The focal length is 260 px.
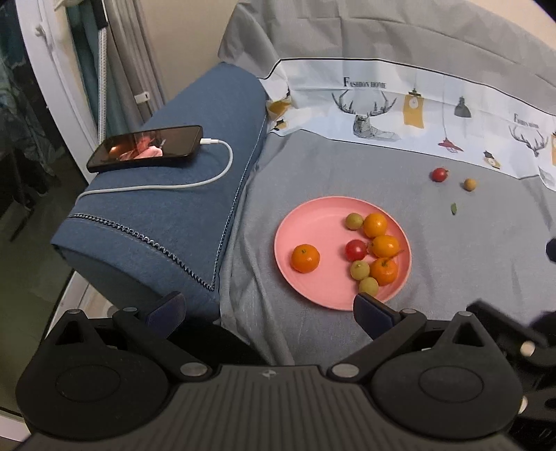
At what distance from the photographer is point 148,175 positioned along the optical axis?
0.900ft

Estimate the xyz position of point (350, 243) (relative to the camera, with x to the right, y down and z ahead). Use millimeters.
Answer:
(108, 14, 346)

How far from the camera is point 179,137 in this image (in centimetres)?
30.2

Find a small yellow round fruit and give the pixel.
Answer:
(469, 184)

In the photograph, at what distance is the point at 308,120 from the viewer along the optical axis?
62.8 cm

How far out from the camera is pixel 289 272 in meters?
0.34

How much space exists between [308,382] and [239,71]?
0.68 meters

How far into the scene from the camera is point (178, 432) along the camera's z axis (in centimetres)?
3.7

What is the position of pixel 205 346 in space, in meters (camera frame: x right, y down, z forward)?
(-0.080, 0.137, 0.285)

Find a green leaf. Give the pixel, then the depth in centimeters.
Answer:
(454, 208), 40.9 centimeters

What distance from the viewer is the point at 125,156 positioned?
0.924 feet

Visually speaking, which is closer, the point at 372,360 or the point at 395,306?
the point at 372,360

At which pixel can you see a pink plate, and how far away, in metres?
[313,215], 0.407 metres

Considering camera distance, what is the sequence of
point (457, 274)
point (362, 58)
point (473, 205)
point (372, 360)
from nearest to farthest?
1. point (372, 360)
2. point (457, 274)
3. point (473, 205)
4. point (362, 58)

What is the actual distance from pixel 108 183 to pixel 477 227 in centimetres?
59.9

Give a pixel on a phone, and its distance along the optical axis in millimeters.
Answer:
(146, 148), 290 millimeters

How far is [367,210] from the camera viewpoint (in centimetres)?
39.8

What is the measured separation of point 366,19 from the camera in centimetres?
47.3

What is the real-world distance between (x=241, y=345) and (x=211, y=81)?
530mm

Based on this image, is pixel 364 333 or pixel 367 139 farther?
pixel 367 139

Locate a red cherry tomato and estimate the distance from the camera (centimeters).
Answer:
(355,250), 33.9 centimeters
